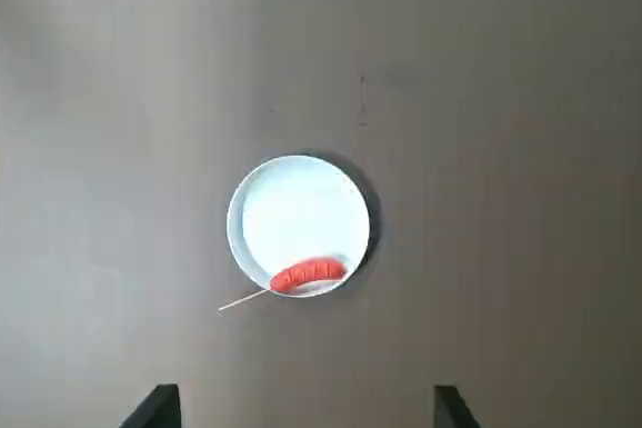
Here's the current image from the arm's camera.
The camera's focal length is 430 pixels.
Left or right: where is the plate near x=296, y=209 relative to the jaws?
left

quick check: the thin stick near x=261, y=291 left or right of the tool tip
left

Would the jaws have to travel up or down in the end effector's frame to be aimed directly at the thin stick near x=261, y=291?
down

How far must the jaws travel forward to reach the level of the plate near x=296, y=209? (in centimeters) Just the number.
42.0

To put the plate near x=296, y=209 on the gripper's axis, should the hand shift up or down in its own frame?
up

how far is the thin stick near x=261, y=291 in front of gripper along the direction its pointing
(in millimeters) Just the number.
429

